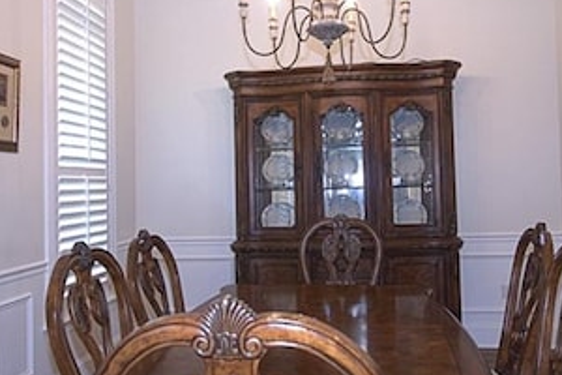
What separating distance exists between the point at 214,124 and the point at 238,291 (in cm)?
202

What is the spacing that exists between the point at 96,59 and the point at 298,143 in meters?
1.43

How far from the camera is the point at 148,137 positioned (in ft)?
14.0

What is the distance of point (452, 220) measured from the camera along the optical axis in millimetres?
3656

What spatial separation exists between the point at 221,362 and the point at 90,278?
3.31 feet

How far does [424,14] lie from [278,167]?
5.09 feet

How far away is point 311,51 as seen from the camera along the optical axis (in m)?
4.08

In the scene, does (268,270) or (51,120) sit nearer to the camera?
(51,120)

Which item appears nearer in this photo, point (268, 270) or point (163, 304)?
point (163, 304)

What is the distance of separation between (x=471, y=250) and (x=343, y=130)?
126 centimetres

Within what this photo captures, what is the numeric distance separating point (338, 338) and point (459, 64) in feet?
10.7

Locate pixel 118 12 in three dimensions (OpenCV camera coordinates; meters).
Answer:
(-1.16, -1.26, 3.98)

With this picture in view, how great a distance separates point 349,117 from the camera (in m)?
3.81

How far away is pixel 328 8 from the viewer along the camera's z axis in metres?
2.15

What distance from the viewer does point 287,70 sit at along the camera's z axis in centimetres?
361

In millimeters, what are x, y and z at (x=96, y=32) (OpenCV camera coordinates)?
(-1205, -1019, 3652)

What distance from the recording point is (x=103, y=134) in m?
3.74

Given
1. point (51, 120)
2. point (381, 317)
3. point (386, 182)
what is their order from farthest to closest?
point (386, 182) > point (51, 120) > point (381, 317)

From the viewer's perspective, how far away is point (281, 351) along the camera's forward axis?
1597mm

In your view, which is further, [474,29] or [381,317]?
[474,29]

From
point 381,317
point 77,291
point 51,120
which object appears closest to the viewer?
point 77,291

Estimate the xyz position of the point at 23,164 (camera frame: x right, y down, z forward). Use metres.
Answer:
(-1.30, -0.12, 2.86)

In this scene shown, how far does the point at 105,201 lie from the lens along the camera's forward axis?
374 centimetres
